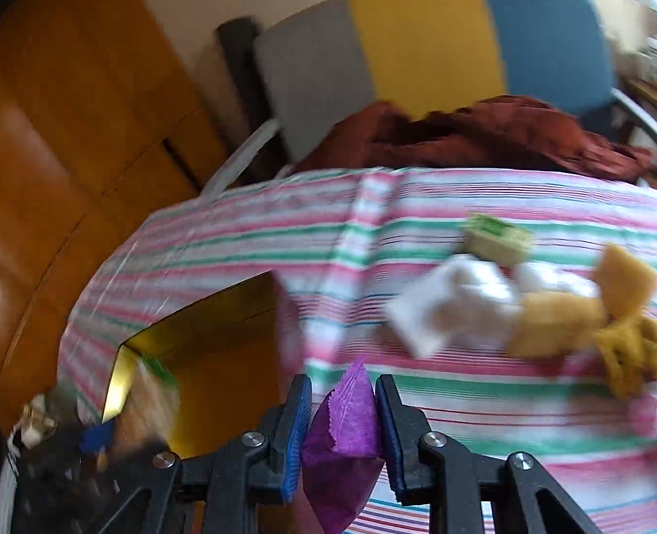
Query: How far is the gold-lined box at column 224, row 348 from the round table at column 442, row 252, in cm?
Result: Straight line: 26.3 cm.
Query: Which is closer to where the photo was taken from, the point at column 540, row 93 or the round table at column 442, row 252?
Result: The round table at column 442, row 252.
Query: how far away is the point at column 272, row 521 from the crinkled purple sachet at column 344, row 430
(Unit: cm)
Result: ~18.1 cm
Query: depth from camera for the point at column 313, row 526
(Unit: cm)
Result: Its depth is about 13.5 cm.
